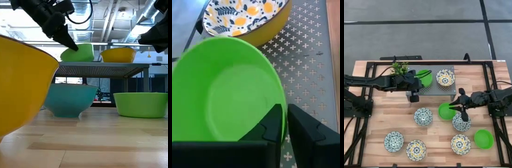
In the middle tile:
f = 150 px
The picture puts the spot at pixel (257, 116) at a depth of thirteen centimetres.
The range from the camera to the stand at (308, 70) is seventeen centimetres.
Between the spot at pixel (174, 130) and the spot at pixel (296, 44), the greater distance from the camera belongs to the spot at pixel (296, 44).
